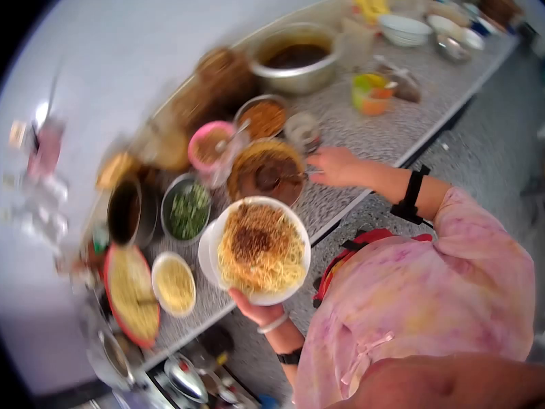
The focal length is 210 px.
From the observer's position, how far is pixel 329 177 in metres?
0.367

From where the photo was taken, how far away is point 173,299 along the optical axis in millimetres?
546

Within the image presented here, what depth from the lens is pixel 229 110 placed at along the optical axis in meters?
0.675

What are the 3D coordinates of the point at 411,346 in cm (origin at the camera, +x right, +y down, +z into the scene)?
(12.1, 12.8, 12.5)

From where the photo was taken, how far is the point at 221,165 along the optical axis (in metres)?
0.529

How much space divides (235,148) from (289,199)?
0.633 ft

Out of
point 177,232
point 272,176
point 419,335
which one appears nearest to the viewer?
point 419,335

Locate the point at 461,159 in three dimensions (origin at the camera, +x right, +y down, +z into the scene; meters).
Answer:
(1.357, -0.360, 1.045)

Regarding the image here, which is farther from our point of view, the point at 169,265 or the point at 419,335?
the point at 169,265

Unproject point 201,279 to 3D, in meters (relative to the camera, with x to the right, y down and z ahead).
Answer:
(-0.229, 0.232, 0.606)

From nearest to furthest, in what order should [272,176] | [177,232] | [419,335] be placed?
[419,335], [272,176], [177,232]

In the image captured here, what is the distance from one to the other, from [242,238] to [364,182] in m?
0.225

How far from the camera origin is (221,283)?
38.0 cm

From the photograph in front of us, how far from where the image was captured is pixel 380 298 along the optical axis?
0.668ft

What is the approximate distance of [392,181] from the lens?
303 mm

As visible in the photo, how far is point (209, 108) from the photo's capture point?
55.6 cm

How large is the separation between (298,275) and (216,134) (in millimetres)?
438

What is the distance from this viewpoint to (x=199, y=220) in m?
0.618

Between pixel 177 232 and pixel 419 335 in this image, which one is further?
pixel 177 232

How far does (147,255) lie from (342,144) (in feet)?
2.551

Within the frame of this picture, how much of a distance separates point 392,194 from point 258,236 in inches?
9.14

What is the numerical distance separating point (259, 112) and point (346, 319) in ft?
1.908
